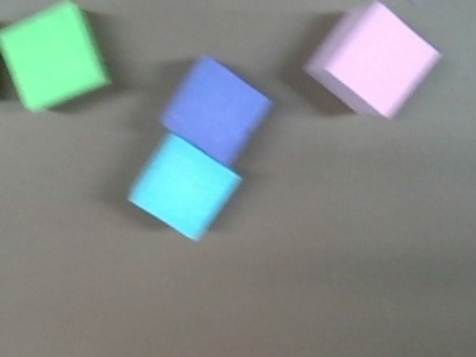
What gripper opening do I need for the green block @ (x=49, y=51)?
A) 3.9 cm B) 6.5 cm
B) 6.5 cm
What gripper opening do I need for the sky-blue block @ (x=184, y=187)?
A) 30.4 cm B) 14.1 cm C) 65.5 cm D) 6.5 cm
D) 6.5 cm
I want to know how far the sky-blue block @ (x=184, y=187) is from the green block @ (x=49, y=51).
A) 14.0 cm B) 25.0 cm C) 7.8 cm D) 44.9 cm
A) 14.0 cm
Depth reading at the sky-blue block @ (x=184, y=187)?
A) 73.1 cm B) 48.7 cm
B) 48.7 cm
